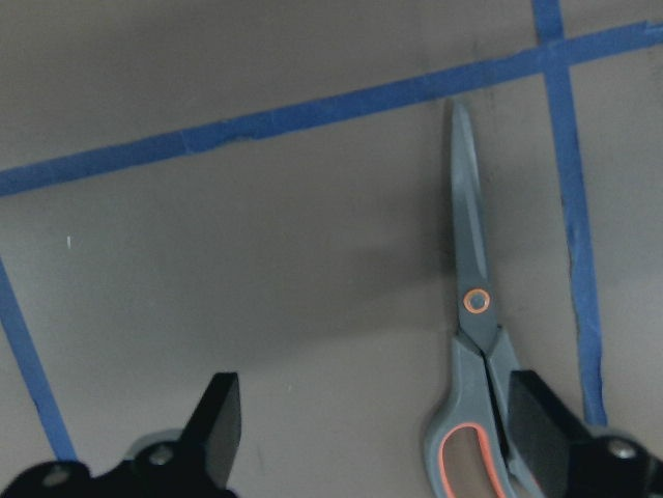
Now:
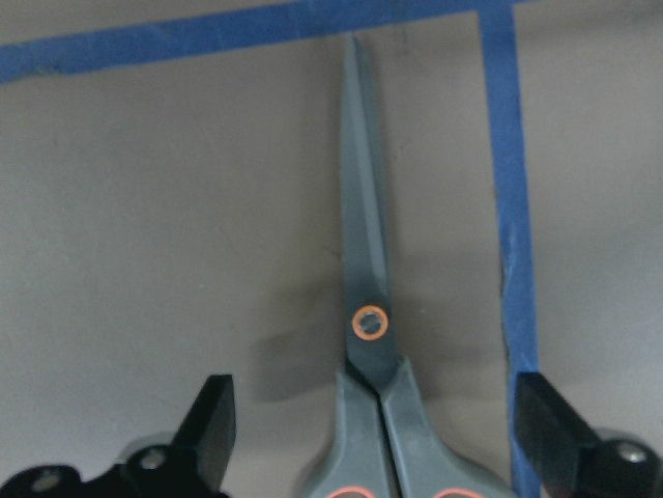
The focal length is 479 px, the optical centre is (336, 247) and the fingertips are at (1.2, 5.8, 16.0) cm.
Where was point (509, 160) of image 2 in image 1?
[571, 176]
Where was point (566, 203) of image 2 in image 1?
[615, 205]
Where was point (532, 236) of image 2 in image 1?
[591, 230]
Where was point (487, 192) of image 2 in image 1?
[556, 200]
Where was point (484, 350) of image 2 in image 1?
[559, 316]
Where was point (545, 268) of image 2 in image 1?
[602, 253]
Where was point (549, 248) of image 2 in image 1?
[604, 239]
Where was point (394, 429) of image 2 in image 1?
[496, 378]
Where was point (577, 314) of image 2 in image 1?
[629, 287]
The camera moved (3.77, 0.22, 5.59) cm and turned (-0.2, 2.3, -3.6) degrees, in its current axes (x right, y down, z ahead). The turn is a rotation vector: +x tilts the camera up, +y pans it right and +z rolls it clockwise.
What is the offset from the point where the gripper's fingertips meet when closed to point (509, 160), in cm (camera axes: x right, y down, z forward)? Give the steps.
Match in image 1: (571, 176)
Lens distortion: small
Corrected for the turn = (571, 176) rotated by (0.2, -2.3, 3.6) degrees = (552, 190)
Parallax in x = 552 - 509 = 43 px
Pixels from centre = 552 - 336 = 216 px
Depth = (focal length * move right - pixels from centre * move ahead) / parallax = (479 * 3.77 - 216 * 5.59) / 43 = (1805.83 - 1207.44) / 43 = 598.39 / 43 = 13.9 cm
Right of the camera = (x - centre x) * depth / focal length = (509 - 336) * 13.9 / 479 = 5.0 cm
Down from the camera = (y - centre y) * depth / focal length = (160 - 247) * 13.9 / 479 = -2.5 cm
From the fingertips = (right, down, depth) - fingertips = (5.0, -2.5, 13.9) - (1.2, 5.8, 16.0) = (3.8, -8.3, -2.1) cm
Between the fingers? no
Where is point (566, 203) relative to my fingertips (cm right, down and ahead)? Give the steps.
Match in image 1: (615, 205)
Lens distortion: small
Corrected for the turn = (615, 205) rotated by (0.2, -2.3, 3.6) degrees = (592, 221)
Parallax in x = 592 - 566 = 26 px
Pixels from centre = 592 - 336 = 256 px
Depth = (focal length * move right - pixels from centre * move ahead) / parallax = (479 * 3.77 - 256 * 5.59) / 26 = (1805.83 - 1431.04) / 26 = 374.79 / 26 = 14.4 cm
Right of the camera = (x - centre x) * depth / focal length = (566 - 336) * 14.4 / 479 = 6.9 cm
Down from the camera = (y - centre y) * depth / focal length = (203 - 247) * 14.4 / 479 = -1.3 cm
From the fingertips = (right, down, depth) - fingertips = (6.9, -1.3, 14.4) - (1.2, 5.8, 16.0) = (5.7, -7.1, -1.6) cm
Between the fingers? no
